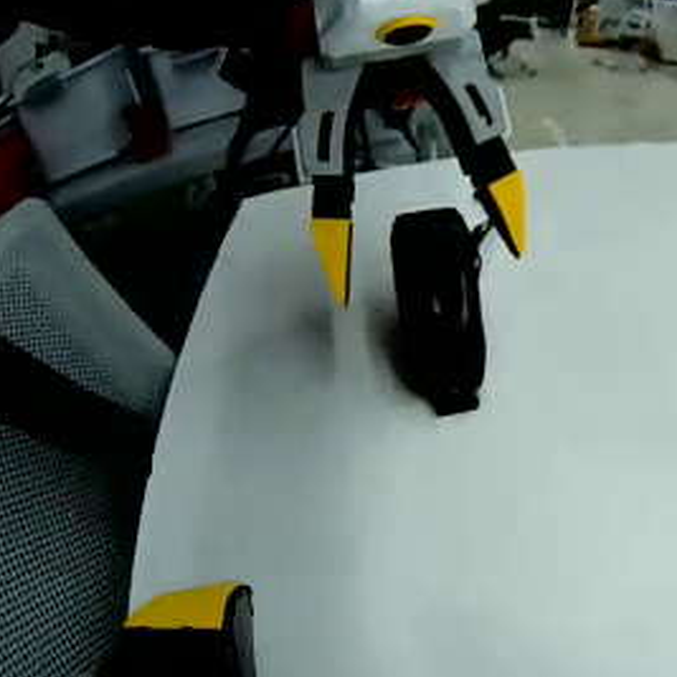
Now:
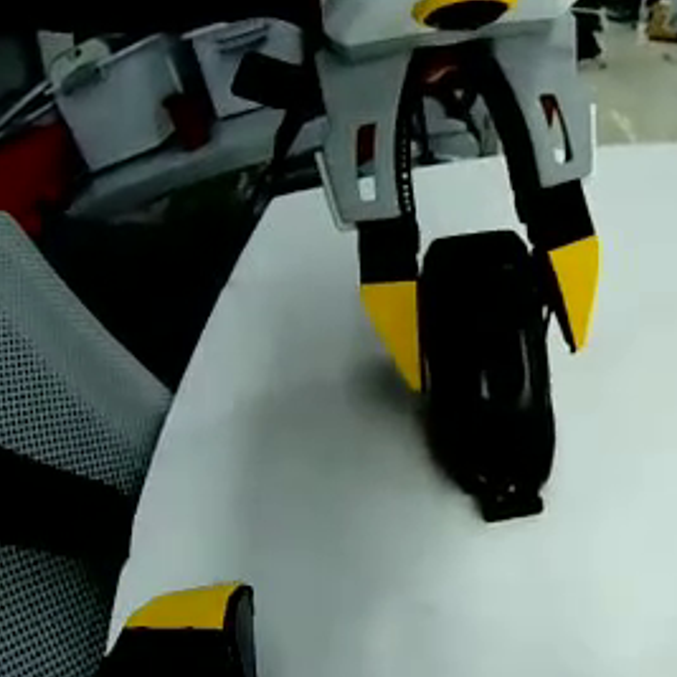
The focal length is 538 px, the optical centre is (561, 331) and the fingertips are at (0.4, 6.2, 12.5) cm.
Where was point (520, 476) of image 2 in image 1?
[461, 379]
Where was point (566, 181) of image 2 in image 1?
[492, 137]
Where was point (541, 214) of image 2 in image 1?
[477, 161]
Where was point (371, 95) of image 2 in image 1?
[334, 92]
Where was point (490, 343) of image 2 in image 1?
[439, 276]
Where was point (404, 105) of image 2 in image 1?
[355, 101]
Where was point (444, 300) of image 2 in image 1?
[404, 252]
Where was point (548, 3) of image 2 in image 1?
[458, 26]
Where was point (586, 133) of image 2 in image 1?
[500, 107]
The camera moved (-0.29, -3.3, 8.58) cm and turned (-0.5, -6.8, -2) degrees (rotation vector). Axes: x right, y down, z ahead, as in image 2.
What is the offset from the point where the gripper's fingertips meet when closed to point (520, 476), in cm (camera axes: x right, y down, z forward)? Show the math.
Same point in image 1: (461, 379)
Lens distortion: small
Without the rotation = (461, 379) rotated by (0.5, 6.8, 2) degrees = (524, 371)
Parallax in y = 371 - 476 = -105 px
Pixels from centre = 371 - 331 = 40 px
Depth = (focal length * move down - pixels from centre * move ahead) / parallax = (538 * (-3.3) - 40 * 8.58) / (-105) = (-1775.4 - 343.2) / (-105) = -2118.6 / (-105) = 20.2 cm
Right of the camera ~ -1.6 cm
Down from the camera ~ 5.6 cm
Offset = (right, down, depth) - fingertips = (-1.6, 5.6, 20.2) - (0.4, 6.2, 12.5) = (-2.0, -0.6, 7.7) cm
Would the fingertips close on that exact spot? no
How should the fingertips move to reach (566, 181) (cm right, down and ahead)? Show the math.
Same point in image 1: (492, 137)
Lens distortion: too large to triangulate
Depth by eye ~ 19.4 cm
Right of the camera ~ 0.2 cm
Down from the camera ~ -5.6 cm
Offset = (right, down, depth) - fingertips = (0.2, -5.6, 19.4) - (0.4, 6.2, 12.5) = (-0.2, -11.8, 6.9) cm
Would the fingertips close on that exact spot? no
